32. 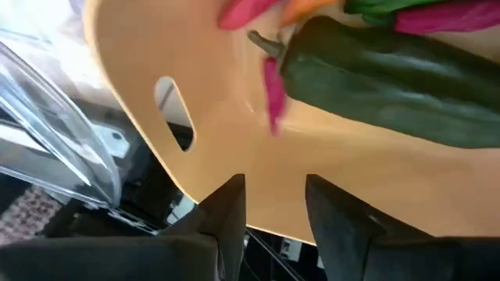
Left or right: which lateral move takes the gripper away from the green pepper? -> Left
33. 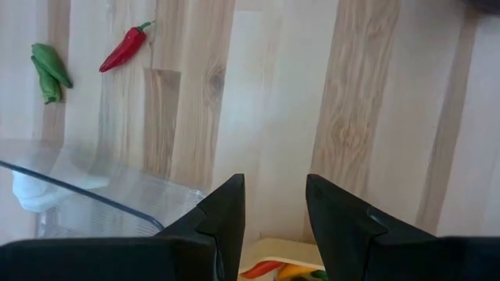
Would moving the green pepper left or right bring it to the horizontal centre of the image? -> Right
